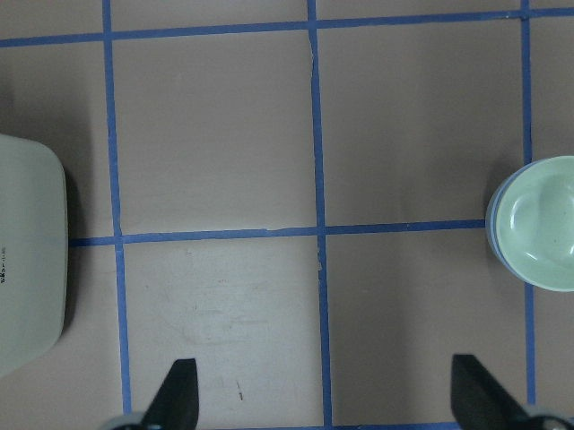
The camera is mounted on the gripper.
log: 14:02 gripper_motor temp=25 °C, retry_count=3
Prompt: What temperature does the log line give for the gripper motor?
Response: 25 °C

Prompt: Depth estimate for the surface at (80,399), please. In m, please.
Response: 0.500

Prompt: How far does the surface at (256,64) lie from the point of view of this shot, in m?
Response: 0.482

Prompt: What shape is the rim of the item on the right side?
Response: round

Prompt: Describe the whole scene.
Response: The camera looks down on a grey-brown surface marked with a grid of blue lines. A bowl, blue outside and pale green inside, is partly in view at the right, and a pale object with rounded corners is cut off at the left. Dark gripper fingertips show at the bottom edge.

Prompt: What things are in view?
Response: bowl, pale rounded object, blue grid lines, gripper fingers

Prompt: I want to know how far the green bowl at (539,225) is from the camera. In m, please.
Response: 0.469

